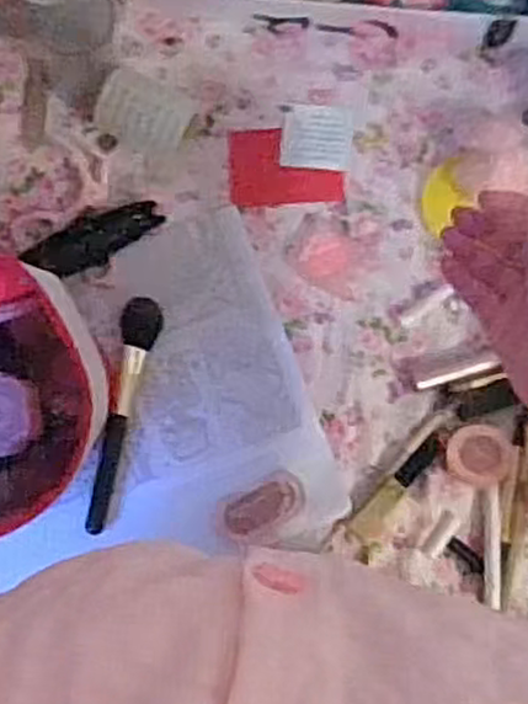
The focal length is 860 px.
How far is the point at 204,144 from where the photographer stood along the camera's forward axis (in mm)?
643

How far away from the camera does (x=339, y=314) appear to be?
2.094 feet

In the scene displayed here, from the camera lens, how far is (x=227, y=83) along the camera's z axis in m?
0.65

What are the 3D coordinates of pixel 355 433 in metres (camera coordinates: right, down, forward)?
(0.062, 0.059, 0.625)

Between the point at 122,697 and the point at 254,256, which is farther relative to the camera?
the point at 254,256

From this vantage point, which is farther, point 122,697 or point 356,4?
point 356,4

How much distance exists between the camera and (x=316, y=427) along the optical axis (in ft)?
2.04

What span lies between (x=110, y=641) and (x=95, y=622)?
0.46 inches

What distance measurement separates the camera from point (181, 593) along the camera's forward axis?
26.0 centimetres

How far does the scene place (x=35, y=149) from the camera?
632mm

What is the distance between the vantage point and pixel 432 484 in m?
0.62

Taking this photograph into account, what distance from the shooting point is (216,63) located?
0.66 meters

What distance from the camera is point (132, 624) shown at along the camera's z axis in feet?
0.80

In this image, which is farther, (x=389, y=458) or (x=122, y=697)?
(x=389, y=458)

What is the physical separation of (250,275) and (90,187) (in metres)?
0.13

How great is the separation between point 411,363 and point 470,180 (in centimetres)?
13.3

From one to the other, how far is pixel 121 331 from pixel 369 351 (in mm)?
177

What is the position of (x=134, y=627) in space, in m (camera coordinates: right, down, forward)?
(-0.037, 0.080, 0.241)

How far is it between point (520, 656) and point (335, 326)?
404 millimetres

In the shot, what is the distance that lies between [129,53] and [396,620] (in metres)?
0.51

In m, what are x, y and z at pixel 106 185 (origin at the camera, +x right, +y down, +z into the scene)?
(-0.114, -0.118, 0.615)
